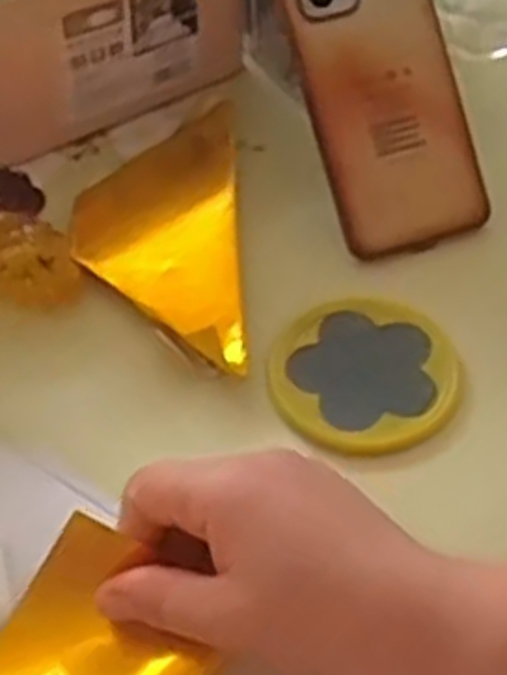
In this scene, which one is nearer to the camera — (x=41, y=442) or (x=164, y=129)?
(x=41, y=442)

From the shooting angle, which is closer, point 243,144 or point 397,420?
point 397,420

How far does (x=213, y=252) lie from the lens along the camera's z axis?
53.1 cm

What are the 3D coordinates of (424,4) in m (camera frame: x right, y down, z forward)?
(0.084, -0.164, 0.552)

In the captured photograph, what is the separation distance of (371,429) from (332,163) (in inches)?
5.59

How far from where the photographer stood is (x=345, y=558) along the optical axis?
0.358 m

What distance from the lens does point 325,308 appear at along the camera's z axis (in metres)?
0.521

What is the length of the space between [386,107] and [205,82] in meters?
0.132

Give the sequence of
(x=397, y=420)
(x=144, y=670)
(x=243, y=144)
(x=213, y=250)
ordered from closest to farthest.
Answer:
(x=144, y=670) < (x=397, y=420) < (x=213, y=250) < (x=243, y=144)

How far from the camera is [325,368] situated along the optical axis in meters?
0.502

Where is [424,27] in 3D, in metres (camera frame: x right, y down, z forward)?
(0.084, -0.153, 0.550)

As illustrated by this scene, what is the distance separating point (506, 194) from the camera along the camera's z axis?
56.0 centimetres

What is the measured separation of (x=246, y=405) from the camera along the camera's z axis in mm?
494

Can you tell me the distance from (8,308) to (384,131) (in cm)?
20.0

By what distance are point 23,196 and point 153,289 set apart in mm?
81

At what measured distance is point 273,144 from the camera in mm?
598

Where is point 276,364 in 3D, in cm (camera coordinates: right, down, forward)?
(1.0, 1.2, 50.3)

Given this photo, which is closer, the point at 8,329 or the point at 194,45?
the point at 8,329

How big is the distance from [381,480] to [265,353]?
0.079m

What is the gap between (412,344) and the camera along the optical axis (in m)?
0.512

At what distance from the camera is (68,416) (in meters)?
0.516

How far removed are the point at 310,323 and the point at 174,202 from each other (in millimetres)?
102

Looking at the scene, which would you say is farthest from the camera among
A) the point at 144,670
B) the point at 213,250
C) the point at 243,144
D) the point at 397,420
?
the point at 243,144
